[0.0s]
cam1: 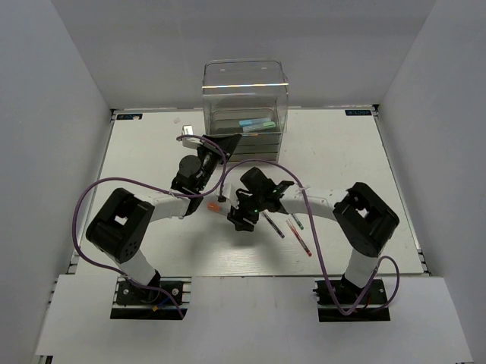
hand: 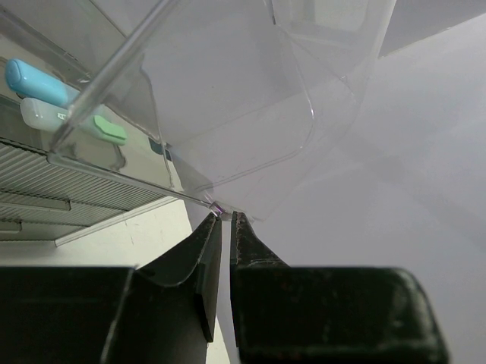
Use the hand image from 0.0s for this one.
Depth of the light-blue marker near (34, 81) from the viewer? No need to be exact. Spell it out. Nine inches
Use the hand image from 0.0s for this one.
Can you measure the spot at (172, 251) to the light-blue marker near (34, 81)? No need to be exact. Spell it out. Eight inches
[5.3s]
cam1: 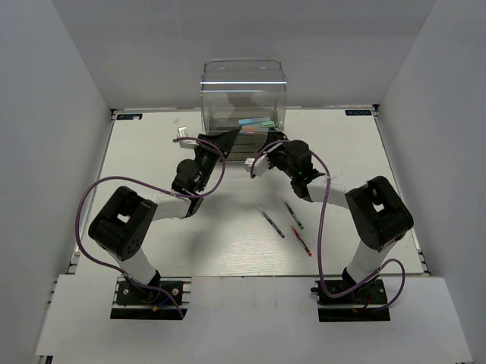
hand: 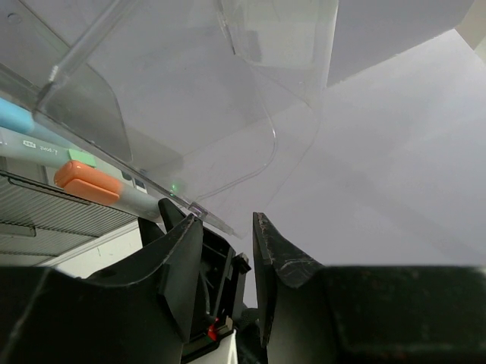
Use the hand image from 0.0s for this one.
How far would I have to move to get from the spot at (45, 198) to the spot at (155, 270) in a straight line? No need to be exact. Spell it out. Eight inches
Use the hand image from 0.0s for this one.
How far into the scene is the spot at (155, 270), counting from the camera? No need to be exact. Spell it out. Three inches
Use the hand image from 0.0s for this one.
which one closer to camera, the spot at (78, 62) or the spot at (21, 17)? The spot at (21, 17)
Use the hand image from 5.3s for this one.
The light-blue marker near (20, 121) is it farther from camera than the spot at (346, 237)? No
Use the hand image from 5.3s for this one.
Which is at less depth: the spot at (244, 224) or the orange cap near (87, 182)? The orange cap near (87, 182)
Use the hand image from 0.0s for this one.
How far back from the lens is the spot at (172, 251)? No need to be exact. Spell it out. Four inches
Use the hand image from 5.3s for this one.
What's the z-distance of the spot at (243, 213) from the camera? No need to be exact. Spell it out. Thirty-one inches
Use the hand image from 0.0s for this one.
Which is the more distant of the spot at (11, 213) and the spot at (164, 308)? The spot at (11, 213)
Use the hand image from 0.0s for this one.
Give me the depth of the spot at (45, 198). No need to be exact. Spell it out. Nine inches
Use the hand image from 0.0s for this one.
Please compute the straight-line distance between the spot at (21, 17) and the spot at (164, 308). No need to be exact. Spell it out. Thirteen inches
